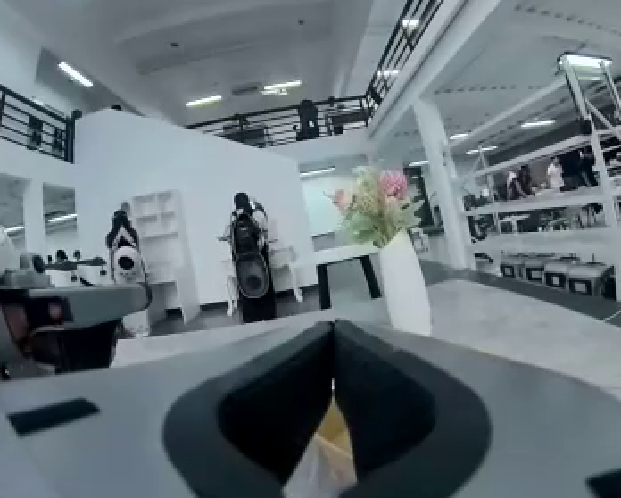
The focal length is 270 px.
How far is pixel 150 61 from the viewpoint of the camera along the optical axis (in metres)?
5.22

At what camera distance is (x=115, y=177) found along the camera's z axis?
3.53 metres

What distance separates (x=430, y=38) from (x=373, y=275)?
2.46 meters

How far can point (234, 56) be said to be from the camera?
18.894 ft

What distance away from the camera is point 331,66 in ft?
22.60

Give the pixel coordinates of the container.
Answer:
(331, 438)

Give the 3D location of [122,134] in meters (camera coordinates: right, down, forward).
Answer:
(-2.988, -1.636, 3.530)

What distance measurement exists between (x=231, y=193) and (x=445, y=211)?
9.741ft

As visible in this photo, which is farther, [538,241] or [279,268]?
[279,268]

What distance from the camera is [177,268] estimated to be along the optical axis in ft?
11.66

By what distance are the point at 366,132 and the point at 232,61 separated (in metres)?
4.21

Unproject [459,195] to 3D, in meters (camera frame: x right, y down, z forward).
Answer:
(1.833, -0.608, 2.976)

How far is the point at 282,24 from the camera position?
490.5cm

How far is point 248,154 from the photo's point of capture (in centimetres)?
384.3

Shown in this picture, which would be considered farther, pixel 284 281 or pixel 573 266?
pixel 284 281

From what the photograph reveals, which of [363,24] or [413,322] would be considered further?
[363,24]

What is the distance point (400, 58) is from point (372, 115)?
191.4 cm

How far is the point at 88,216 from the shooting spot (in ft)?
11.33
